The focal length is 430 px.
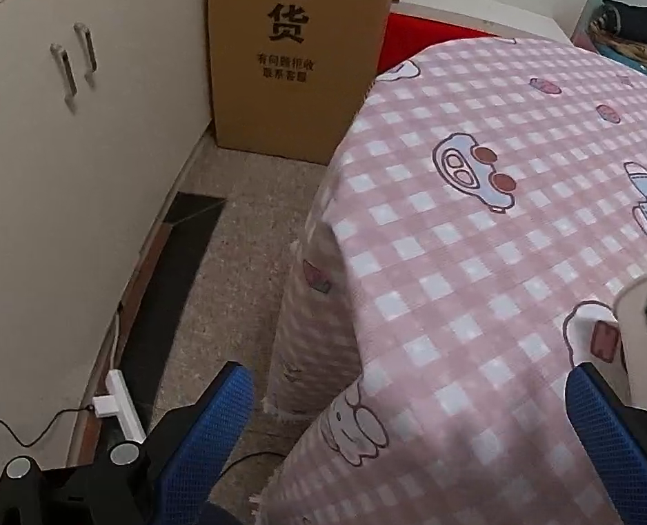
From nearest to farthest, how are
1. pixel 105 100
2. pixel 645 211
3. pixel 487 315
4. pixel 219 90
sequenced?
pixel 487 315, pixel 645 211, pixel 105 100, pixel 219 90

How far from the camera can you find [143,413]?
2.649 feet

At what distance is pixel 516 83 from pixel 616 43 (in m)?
1.31

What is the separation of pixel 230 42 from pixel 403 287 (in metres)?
1.01

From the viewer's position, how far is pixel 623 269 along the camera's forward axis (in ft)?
0.66

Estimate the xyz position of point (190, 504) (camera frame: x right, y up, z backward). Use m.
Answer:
(-0.030, -0.050, -0.076)

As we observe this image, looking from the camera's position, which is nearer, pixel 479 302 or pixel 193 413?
pixel 193 413

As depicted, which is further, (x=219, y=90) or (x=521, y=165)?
(x=219, y=90)

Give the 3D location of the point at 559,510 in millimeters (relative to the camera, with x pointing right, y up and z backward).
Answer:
(87, -100, -127)

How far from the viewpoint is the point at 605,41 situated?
1.12 m

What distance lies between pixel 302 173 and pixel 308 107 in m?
0.20

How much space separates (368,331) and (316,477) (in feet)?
0.41

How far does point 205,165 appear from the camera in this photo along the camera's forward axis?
4.003 ft

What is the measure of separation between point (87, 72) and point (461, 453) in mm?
738

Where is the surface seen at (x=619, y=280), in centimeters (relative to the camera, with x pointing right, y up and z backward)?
(16.3, -1.1, -19.4)

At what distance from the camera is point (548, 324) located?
178 mm

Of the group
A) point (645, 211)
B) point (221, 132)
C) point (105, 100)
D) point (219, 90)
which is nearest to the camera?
point (645, 211)

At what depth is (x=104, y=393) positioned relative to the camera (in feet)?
2.65

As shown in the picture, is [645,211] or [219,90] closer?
[645,211]

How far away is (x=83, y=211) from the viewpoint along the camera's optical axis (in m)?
0.68

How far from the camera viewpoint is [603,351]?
169 millimetres

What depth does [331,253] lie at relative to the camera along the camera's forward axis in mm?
238

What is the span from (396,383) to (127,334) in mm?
891
